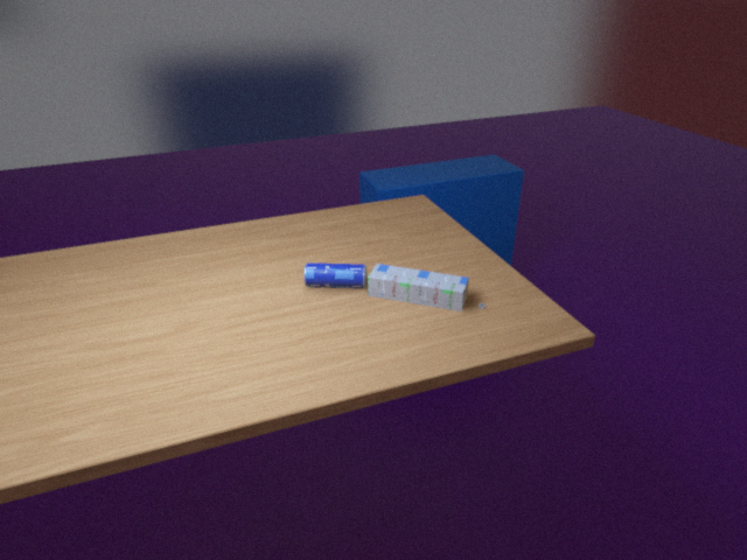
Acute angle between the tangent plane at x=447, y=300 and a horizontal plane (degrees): 90
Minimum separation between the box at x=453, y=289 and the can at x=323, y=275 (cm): 0.9
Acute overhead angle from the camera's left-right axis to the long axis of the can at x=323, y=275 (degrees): 4
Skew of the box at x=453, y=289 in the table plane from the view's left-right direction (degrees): 19
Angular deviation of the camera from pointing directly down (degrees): 60
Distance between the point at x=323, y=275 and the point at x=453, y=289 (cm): 27.6
